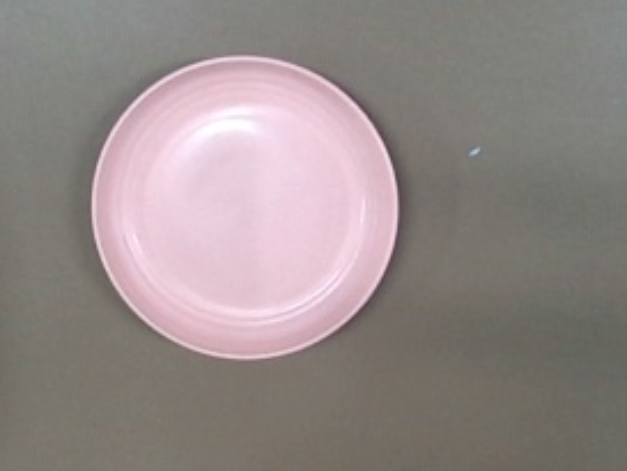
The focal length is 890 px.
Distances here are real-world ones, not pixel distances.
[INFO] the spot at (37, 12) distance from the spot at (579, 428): 18.3 inches
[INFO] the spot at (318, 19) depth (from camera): 22.7 inches
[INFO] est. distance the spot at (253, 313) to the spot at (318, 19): 7.9 inches
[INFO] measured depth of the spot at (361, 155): 23.1 inches
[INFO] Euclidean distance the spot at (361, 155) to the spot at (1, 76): 9.6 inches
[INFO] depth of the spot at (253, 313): 24.0 inches
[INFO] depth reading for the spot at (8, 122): 23.0 inches
